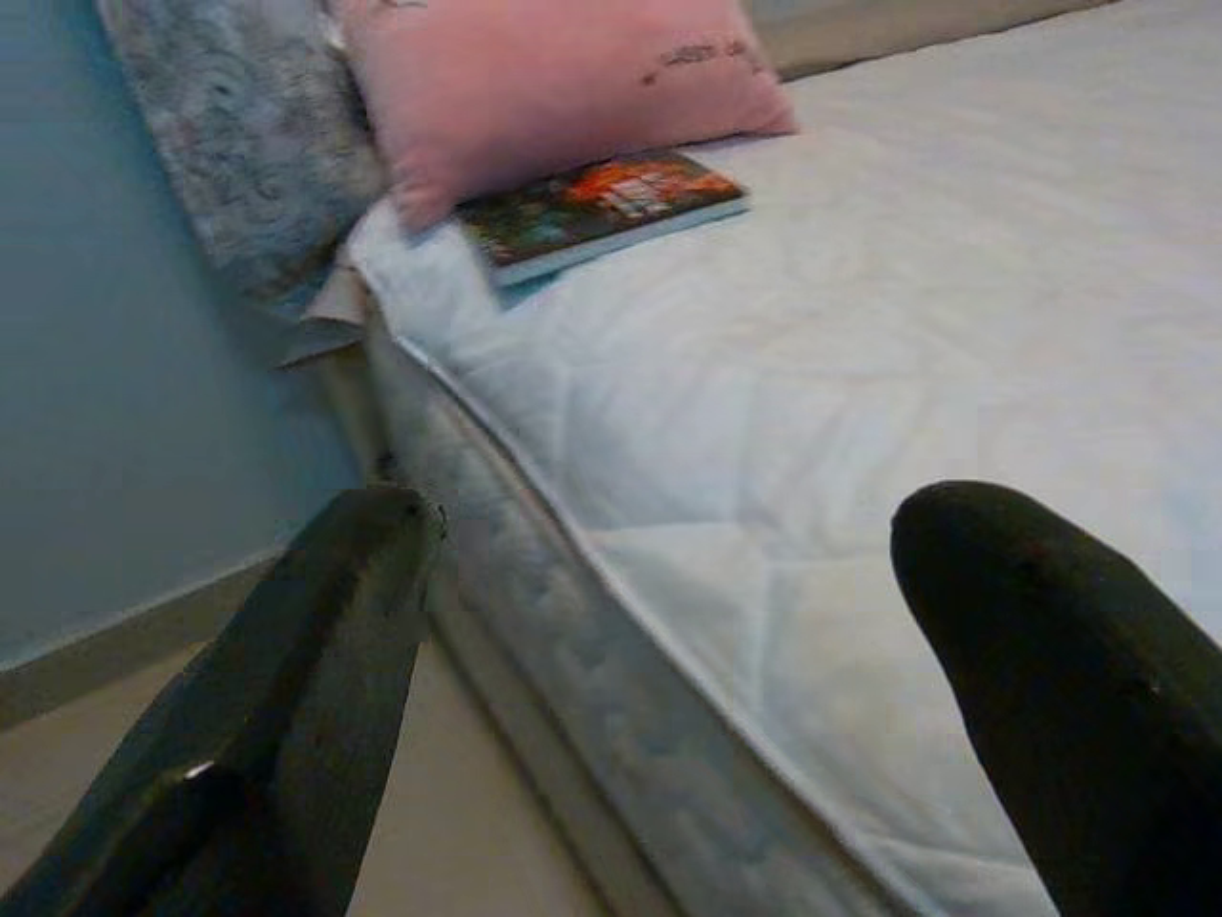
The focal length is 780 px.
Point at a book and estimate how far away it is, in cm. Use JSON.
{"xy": [562, 220], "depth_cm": 58.5}
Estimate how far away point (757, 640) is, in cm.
33.3
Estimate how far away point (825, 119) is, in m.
0.758
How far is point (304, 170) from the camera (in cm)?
68.2
